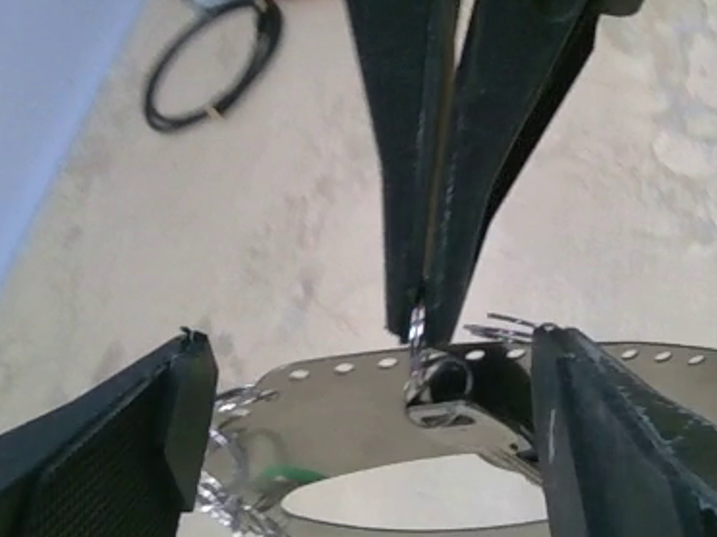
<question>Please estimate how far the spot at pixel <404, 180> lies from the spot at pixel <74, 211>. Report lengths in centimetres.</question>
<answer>About 65.7 cm apart.</answer>
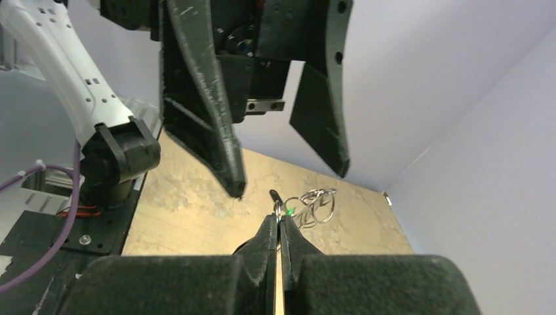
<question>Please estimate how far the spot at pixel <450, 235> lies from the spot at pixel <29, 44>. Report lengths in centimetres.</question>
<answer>About 92.4 cm apart.</answer>
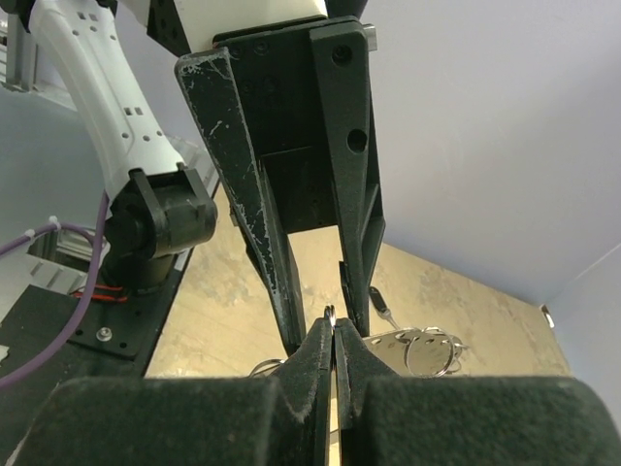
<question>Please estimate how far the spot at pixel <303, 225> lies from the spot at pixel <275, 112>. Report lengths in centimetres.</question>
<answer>About 6.5 cm apart.</answer>
